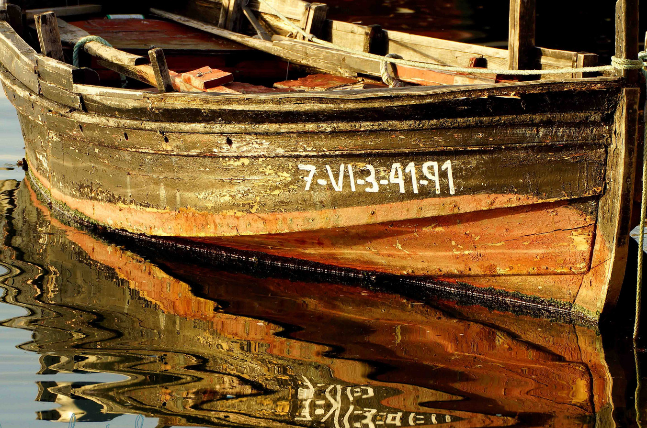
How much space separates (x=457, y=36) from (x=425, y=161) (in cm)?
1841

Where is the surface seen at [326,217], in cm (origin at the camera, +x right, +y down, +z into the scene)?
(2, 2, 1072)

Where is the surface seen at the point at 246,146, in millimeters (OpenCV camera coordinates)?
(-465, -410, 10744)

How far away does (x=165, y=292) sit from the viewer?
455 inches

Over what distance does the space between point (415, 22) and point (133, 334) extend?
21101 mm

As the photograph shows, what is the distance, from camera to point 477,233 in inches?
407

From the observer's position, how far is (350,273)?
1180cm

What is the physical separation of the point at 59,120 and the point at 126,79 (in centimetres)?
114

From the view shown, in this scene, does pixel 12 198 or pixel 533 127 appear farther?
pixel 12 198

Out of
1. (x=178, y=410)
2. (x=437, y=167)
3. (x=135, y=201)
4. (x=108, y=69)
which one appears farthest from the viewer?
(x=108, y=69)

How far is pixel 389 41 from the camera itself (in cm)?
1425

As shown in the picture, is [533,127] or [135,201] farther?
[135,201]

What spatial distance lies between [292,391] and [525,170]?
191 cm

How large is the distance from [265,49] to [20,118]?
7.16ft

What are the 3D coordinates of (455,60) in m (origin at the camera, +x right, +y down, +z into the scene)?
(0.98, -1.14, 13.08)

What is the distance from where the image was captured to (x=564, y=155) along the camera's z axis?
955cm

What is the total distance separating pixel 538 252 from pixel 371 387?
1781mm

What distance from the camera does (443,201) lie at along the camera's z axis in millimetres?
10105

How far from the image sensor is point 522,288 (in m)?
10.6

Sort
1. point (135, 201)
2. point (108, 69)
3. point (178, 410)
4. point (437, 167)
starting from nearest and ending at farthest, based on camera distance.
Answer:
point (178, 410) → point (437, 167) → point (135, 201) → point (108, 69)

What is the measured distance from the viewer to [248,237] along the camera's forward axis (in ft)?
37.8

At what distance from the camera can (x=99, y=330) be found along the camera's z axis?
1032 cm
